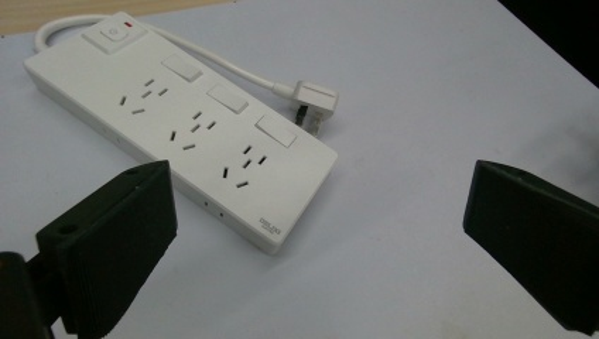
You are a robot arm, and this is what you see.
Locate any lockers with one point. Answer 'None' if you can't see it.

None

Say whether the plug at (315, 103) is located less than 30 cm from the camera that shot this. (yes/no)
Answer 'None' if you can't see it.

Yes.

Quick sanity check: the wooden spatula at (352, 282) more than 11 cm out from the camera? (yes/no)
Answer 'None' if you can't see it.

None

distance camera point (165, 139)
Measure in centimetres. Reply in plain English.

Point (165, 139) appears at a camera distance of 20.4 cm.

